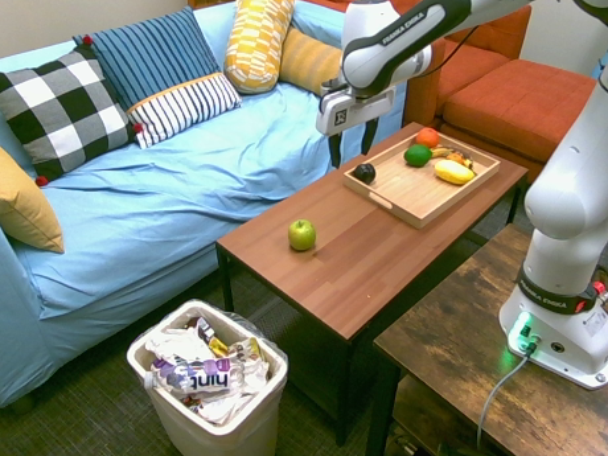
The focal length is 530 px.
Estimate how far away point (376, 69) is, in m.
0.876
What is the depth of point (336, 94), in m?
1.039
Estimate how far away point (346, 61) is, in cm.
90.4
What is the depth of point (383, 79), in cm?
88.4
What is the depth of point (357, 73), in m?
0.893
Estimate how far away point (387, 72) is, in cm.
87.2
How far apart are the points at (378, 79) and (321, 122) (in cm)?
19.5
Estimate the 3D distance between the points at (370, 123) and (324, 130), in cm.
14.5
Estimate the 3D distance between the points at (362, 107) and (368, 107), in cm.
1.7
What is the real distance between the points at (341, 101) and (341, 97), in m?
0.010
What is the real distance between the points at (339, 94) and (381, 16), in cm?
17.1
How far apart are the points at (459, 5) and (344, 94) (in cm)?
33.3
